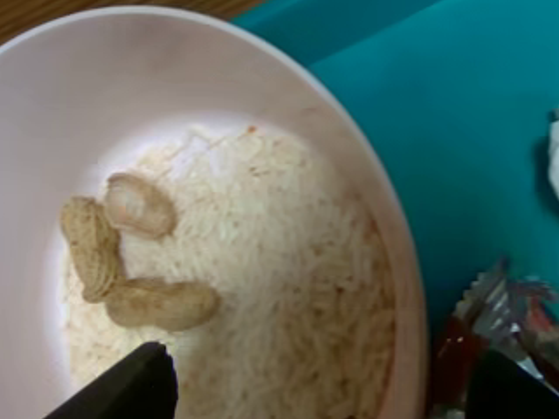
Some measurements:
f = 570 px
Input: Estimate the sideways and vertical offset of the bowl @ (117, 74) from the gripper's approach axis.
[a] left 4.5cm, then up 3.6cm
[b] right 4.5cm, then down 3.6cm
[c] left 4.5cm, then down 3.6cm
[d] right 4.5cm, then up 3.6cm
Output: [a] left 4.5cm, then up 3.6cm
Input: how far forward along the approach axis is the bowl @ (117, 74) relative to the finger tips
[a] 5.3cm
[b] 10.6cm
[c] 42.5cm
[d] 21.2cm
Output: [a] 5.3cm
